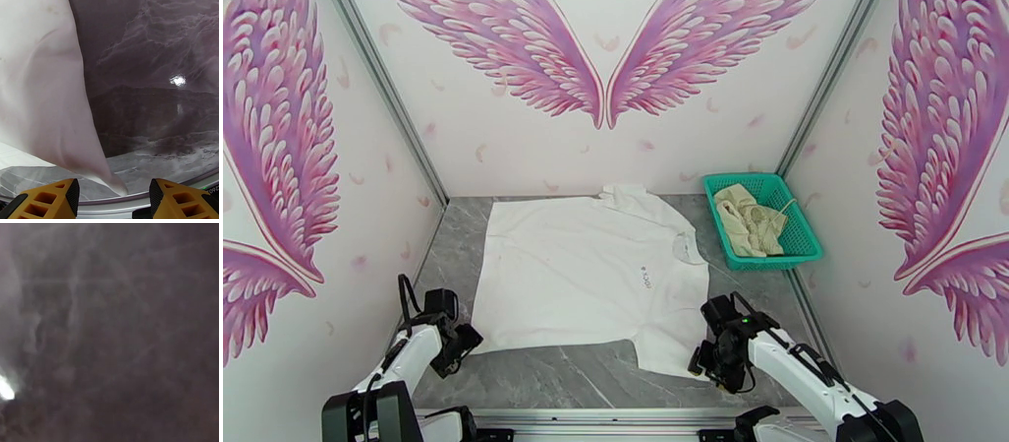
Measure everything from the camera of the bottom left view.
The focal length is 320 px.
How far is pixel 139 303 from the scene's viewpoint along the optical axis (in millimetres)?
80

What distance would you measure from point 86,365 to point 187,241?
0.137ft

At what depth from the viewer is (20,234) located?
3.07 inches

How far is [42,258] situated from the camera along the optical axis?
0.079 meters

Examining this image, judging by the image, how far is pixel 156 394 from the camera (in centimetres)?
8.3

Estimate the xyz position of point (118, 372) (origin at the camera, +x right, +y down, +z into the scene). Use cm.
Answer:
(0.2, 1.0, 8.2)

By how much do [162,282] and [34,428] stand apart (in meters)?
0.053

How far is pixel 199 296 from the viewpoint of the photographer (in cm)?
8.0

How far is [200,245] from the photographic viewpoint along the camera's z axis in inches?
3.07

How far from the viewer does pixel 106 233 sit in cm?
7.8

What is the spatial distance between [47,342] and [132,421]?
31 mm

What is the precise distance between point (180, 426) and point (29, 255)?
0.062 metres

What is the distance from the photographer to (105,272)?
0.260 ft

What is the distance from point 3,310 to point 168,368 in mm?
47

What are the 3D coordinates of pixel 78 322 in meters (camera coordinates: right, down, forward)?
(-0.008, -0.003, 0.081)

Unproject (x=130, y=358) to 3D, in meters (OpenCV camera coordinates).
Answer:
(0.005, 0.007, 0.082)

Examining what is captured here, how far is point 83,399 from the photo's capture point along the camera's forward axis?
0.272ft

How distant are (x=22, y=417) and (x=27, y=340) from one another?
0.072 ft
